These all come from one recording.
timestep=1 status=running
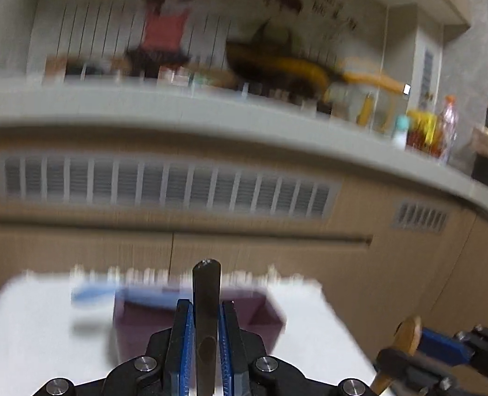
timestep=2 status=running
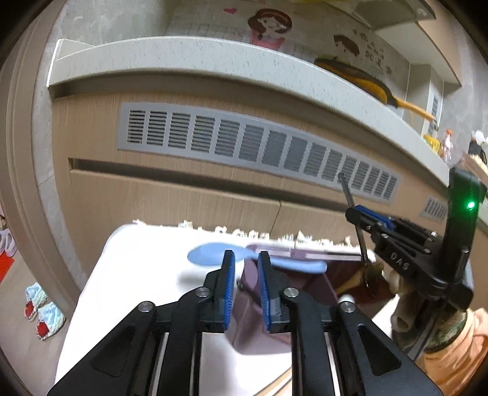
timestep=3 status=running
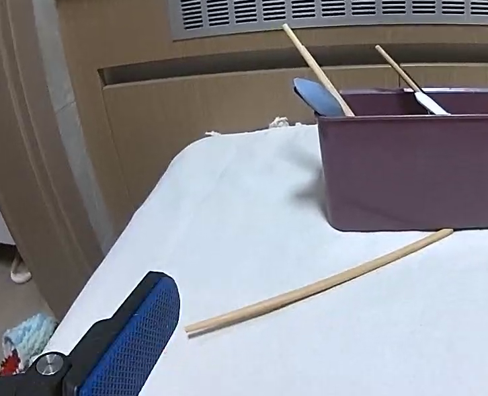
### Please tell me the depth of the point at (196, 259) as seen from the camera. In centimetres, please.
35.8

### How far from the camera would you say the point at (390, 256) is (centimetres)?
31.1

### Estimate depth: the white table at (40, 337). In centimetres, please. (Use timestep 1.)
28.1

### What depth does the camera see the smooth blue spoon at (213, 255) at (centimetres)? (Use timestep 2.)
17.1

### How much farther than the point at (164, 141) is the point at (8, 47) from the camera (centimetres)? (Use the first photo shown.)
12.1

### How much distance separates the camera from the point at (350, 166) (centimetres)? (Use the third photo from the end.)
51.3

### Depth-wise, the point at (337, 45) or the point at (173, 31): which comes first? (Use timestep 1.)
point at (173, 31)

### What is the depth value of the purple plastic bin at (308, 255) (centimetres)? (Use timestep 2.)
20.4

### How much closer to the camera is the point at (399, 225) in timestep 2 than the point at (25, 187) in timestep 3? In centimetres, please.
41.2

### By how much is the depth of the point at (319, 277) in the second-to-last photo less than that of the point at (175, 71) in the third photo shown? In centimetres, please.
37.0

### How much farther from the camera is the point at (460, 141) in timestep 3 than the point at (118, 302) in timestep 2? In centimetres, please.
10.8

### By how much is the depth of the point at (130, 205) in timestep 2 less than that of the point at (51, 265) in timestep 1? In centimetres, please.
8.9

